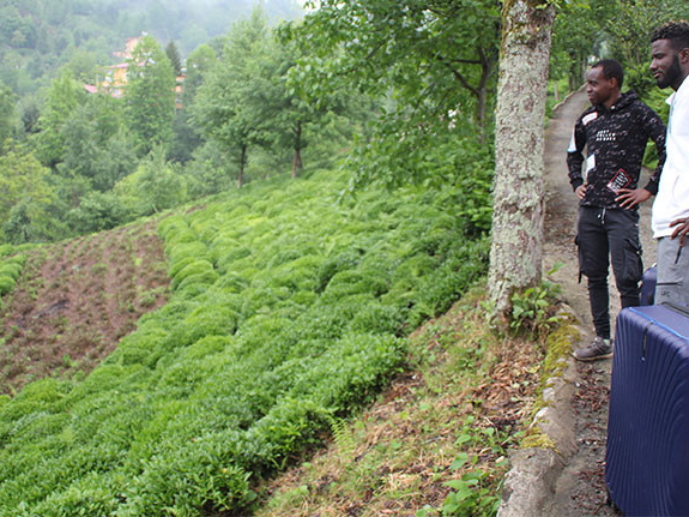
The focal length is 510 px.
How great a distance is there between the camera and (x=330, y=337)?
7.97 m

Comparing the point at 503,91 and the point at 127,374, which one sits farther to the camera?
the point at 127,374

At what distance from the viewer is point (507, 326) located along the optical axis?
4602mm

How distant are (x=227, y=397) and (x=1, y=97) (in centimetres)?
6452

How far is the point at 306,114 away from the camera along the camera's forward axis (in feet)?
86.7

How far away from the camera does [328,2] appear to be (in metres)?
6.73

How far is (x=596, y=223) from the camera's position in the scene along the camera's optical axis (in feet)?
12.2

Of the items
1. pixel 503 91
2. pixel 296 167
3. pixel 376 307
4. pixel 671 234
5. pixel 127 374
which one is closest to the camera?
pixel 671 234

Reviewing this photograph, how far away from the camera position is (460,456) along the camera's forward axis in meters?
3.16

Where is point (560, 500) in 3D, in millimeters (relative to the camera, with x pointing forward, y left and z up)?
(2693, -1139, -1277)

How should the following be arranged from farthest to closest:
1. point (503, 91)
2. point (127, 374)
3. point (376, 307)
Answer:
1. point (127, 374)
2. point (376, 307)
3. point (503, 91)

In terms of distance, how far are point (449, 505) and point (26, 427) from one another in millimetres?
9087

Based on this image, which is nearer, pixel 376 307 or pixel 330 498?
pixel 330 498

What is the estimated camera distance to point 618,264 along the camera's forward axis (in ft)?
11.7

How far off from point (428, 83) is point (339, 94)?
16681 mm

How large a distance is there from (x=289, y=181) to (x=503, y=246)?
2299cm

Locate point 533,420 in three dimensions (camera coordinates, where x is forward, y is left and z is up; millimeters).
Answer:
(3319, -1231, -1052)

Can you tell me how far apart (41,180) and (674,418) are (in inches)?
1857

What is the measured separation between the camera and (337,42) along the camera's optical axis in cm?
714

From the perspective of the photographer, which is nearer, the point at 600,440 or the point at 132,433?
the point at 600,440

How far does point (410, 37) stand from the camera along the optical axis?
7.28 m

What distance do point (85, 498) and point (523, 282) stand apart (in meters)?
5.00

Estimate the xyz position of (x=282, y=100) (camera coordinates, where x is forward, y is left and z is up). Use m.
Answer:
(26.18, 3.17, 8.07)
